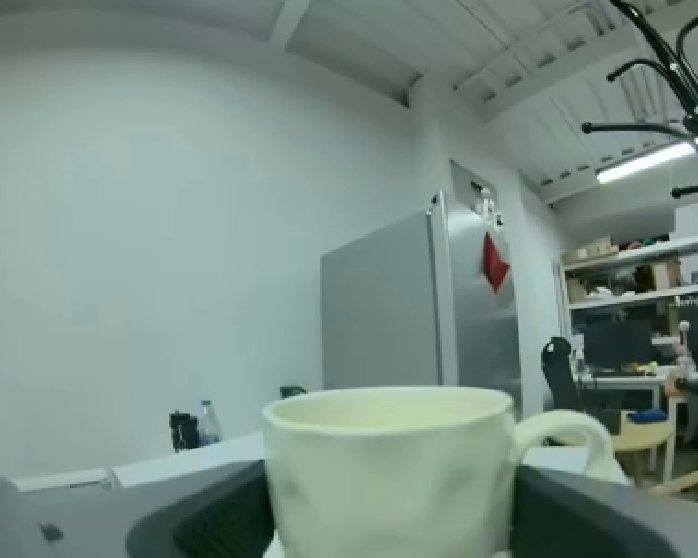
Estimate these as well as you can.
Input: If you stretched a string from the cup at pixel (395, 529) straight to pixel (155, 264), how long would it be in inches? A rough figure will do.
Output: That's roughly 42 inches.
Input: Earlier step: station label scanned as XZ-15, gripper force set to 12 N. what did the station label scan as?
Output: The station label scanned as XZ-15.
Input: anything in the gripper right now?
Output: Yes, a pale cream cup with a handle sits between the dark gripper fingers.
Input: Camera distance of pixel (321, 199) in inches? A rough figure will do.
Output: 49 inches.
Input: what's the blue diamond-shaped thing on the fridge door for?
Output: It's red, not blue; looks decorative.
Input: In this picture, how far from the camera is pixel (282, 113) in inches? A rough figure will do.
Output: Approximately 50 inches.
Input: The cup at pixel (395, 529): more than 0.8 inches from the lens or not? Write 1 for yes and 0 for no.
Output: 1
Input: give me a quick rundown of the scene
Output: Indoor workspace with pale walls and a white ribbed ceiling, seen from a low angle. A pale cup is up close in front, with a tall grey fridge-like cabinet behind it. On the right there are shelves, a desk with a monitor, a chair and part of a black coat rack.
